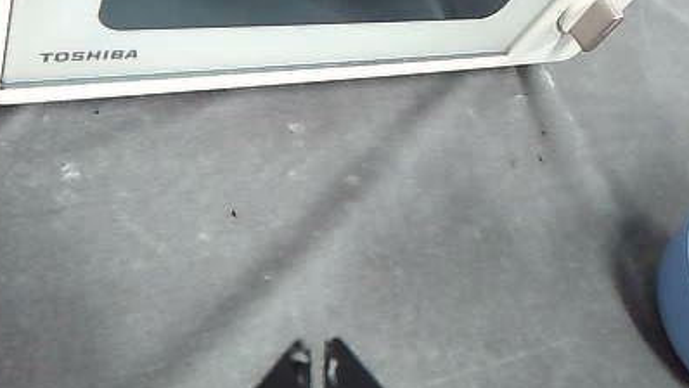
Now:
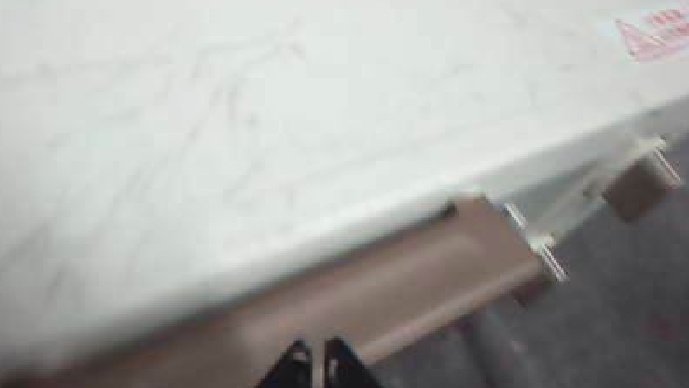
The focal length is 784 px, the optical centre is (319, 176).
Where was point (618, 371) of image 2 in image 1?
[651, 157]
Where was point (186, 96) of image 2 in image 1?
out of view
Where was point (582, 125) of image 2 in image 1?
out of view
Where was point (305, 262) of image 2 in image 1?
out of view
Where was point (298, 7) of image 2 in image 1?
out of view
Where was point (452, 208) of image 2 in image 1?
out of view
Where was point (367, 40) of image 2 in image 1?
out of view
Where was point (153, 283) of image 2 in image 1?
out of view
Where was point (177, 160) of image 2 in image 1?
out of view
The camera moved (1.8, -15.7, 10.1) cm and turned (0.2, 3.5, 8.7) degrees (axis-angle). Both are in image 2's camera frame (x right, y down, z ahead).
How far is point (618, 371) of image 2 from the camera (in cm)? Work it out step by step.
Match in image 1: (651, 157)
Lens distortion: small
With the camera's turn undone = (651, 157) rotated by (-0.2, -3.5, -8.7) degrees = (590, 115)
Shift in y = 115 - 371 = -256 px
Pixels from centre = 115 - 176 = -61 px
Depth = (focal length * move down - pixels from centre * move ahead) / shift = (784 * (-15.7) - (-61) * 10.1) / (-256) = (-12308.8 - (-616.1)) / (-256) = -11692.7 / (-256) = 45.7 cm
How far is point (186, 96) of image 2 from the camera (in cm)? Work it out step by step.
Match in image 1: out of view, so can't triangulate
Depth ≈ 18.6 cm
